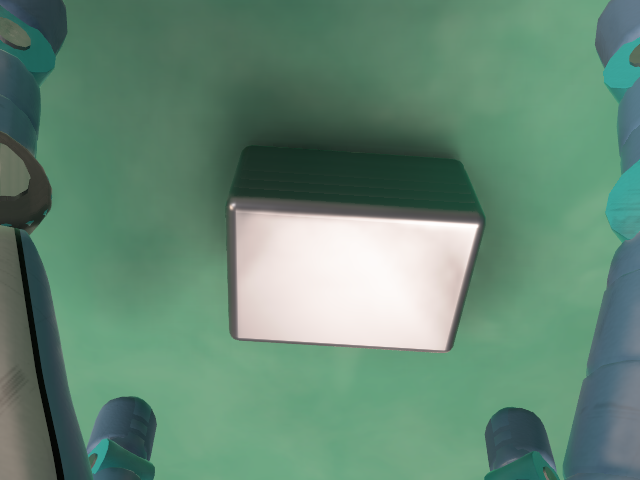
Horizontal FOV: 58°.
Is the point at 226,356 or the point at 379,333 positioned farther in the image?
the point at 226,356

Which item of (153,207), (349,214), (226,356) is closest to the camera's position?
(349,214)

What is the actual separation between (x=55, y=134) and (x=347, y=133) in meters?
0.078

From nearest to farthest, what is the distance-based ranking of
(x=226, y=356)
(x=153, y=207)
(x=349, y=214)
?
(x=349, y=214)
(x=153, y=207)
(x=226, y=356)

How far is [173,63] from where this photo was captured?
0.143 meters

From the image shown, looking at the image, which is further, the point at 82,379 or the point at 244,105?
the point at 82,379

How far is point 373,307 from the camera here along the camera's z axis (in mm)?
143

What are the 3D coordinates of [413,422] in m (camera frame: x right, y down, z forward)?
(0.035, 0.069, 0.216)

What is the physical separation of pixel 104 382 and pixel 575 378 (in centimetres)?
16.7

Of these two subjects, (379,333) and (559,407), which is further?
(559,407)

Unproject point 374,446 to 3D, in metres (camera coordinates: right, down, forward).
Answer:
(0.021, 0.081, 0.224)

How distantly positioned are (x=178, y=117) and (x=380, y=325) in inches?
2.96

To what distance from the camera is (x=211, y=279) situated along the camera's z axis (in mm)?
180

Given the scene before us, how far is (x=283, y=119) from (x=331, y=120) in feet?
0.041

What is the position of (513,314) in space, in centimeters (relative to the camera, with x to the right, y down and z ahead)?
(6.2, 2.4, 18.6)

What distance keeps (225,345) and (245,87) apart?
0.091 m

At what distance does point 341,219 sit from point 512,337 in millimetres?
93

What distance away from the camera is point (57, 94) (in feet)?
0.484

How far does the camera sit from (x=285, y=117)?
0.150 meters

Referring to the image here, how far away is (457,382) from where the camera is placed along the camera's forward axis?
20.4cm

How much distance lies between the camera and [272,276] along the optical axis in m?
0.139

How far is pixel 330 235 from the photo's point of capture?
0.432 ft

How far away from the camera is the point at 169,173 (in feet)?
0.523
